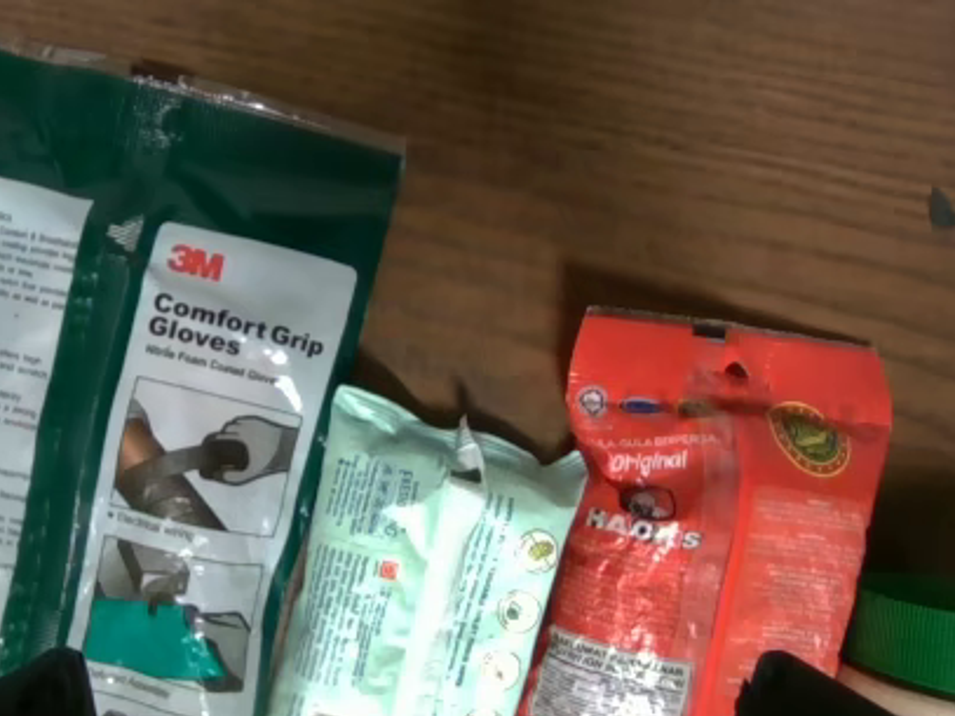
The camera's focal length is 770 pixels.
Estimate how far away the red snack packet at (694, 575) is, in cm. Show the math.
Actual size: about 8.9 cm
Opposite edges: (566, 552), (850, 603)
Size in pixels = sqrt((850 - 566)^2 + (603 - 552)^2) = 289 px
Depth = focal length * actual size / size in pixels = 770 * 8.9 / 289 = 23.7 cm
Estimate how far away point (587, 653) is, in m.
0.23
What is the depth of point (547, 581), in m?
0.23
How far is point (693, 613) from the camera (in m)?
0.22
